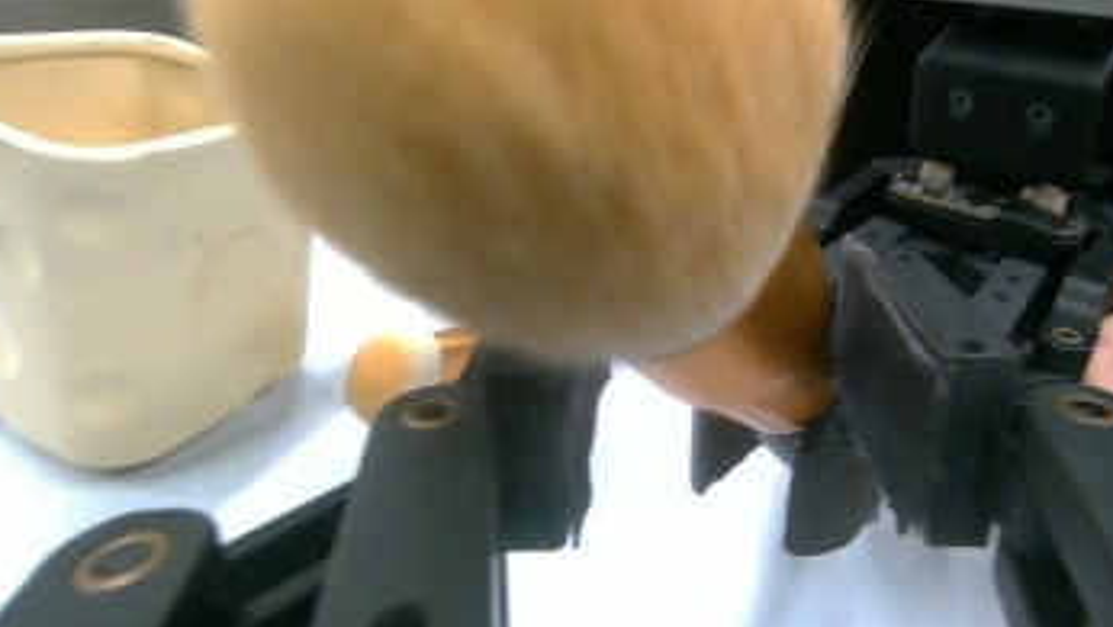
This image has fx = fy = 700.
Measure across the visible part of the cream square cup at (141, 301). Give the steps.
Actual span ≈ 13.7 cm
Edge pixels: (141, 33), (141, 461)
Apparent span = 461 - 33 = 428 px
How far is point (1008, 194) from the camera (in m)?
0.18
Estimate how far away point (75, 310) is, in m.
0.18
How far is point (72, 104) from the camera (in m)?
0.22
